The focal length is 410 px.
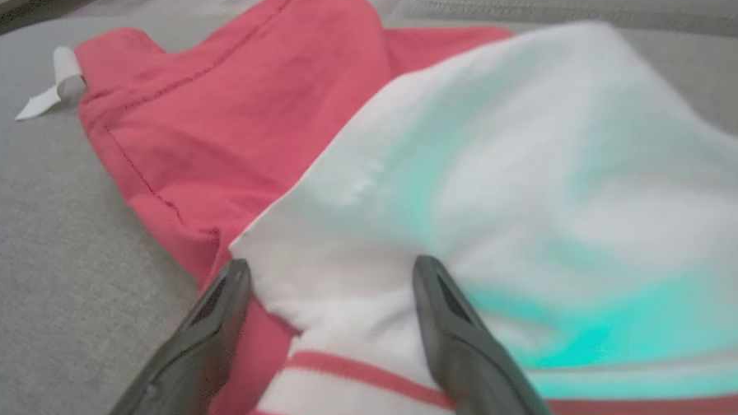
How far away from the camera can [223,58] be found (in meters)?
0.169

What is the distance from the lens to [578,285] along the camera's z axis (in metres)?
0.088

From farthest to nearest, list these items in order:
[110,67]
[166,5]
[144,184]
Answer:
[166,5] > [110,67] > [144,184]

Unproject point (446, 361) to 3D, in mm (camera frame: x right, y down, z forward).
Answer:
(15, 30, 80)

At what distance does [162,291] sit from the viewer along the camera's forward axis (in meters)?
0.124

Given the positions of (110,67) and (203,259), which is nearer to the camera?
(203,259)

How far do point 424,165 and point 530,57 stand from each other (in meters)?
0.035

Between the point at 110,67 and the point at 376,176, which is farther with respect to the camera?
the point at 110,67

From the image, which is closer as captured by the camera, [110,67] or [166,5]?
[110,67]

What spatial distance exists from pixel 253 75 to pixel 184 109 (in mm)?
30

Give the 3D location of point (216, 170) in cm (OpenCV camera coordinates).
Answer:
(-5.4, -1.3, 14.0)

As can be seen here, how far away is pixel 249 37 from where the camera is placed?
17.2 cm

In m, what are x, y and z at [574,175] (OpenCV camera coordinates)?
(0.044, -0.007, 0.094)

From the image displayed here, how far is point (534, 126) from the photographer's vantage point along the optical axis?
3.95 inches

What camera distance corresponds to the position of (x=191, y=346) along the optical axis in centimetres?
7.4

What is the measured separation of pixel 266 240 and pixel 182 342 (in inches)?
1.40

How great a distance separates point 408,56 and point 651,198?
11.0 centimetres

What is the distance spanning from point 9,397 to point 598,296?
0.522 feet

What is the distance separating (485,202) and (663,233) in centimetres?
3.5

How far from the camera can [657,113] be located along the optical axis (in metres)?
0.097

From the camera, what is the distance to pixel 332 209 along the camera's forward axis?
10.2 centimetres

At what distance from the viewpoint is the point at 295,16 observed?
6.67 inches

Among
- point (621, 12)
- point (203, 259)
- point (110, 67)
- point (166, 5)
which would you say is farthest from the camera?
point (166, 5)
